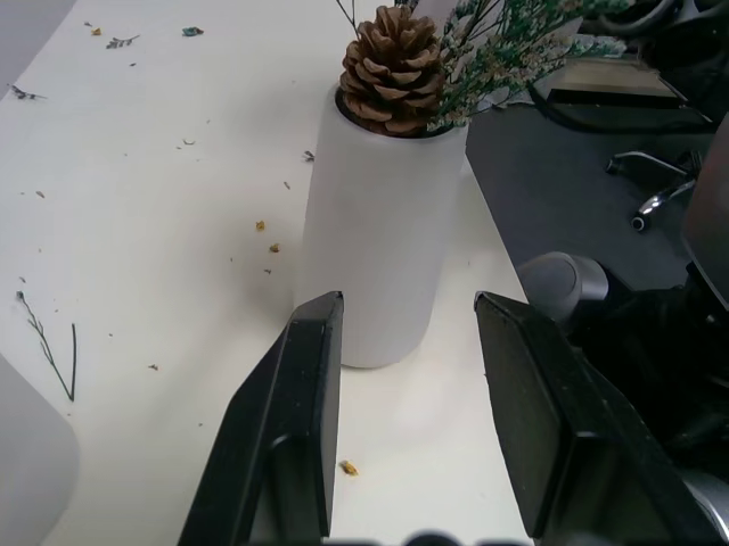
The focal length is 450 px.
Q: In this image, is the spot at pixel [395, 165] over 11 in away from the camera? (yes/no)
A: No.
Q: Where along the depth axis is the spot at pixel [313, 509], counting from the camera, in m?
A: 0.067 m.
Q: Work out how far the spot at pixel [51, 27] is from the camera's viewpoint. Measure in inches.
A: 17.9 in.
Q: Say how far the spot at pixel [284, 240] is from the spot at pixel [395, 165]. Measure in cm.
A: 15.9 cm.
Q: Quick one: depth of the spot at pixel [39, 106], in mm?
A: 367 mm.
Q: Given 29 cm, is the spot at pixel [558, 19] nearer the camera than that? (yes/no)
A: Yes.
